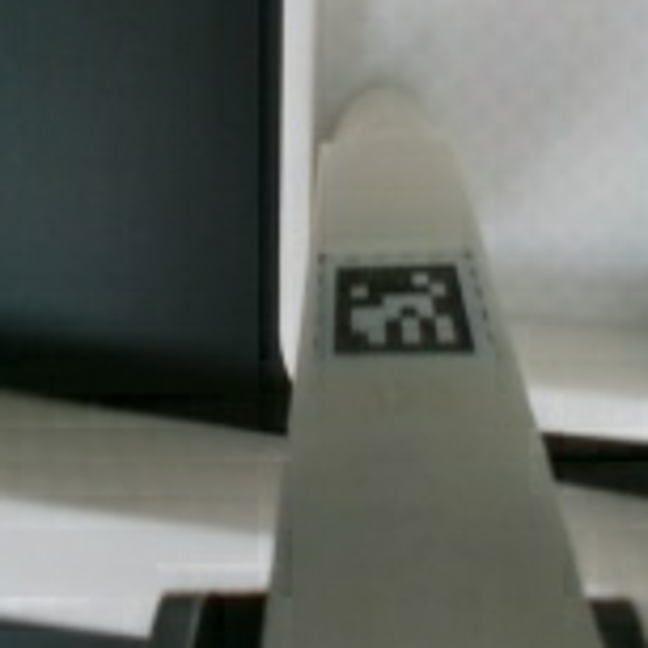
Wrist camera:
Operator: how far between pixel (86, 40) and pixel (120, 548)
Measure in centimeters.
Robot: 7.5 centimeters
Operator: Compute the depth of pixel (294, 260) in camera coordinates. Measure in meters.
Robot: 0.158 meters
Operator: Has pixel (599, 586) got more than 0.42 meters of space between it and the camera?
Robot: No
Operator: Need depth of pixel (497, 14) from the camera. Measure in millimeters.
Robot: 168 millimeters
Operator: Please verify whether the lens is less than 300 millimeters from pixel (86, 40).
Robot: Yes
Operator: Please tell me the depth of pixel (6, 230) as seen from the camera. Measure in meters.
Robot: 0.191 meters
